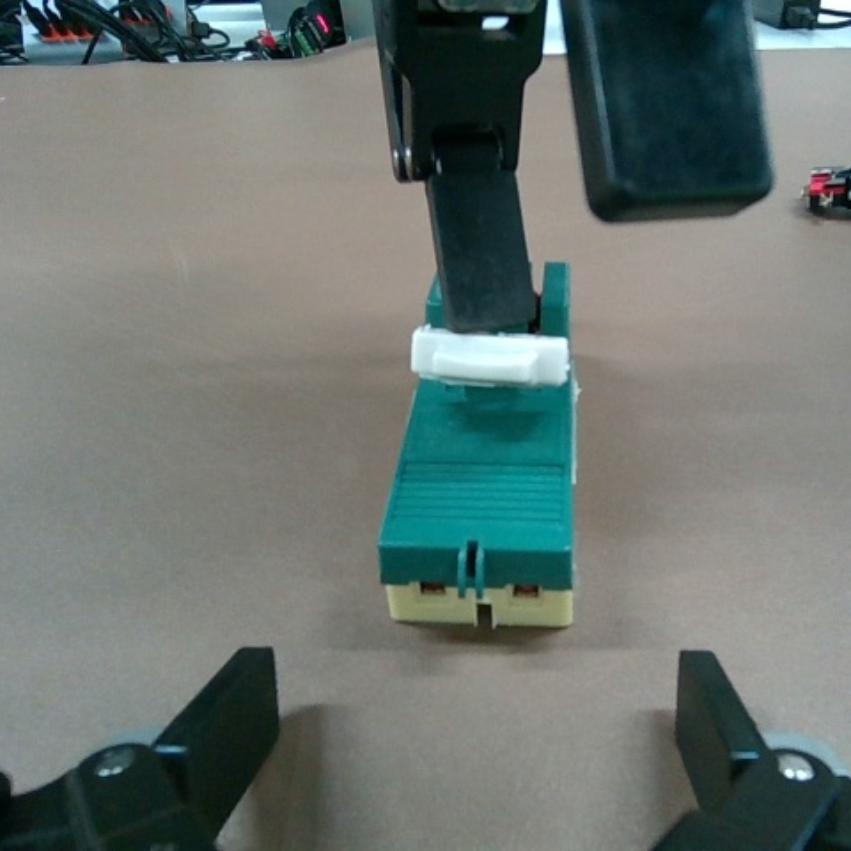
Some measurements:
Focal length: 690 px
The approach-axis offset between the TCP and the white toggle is 1 cm.
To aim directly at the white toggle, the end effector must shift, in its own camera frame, up.
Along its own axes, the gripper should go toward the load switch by 0 cm right and 5 cm up.
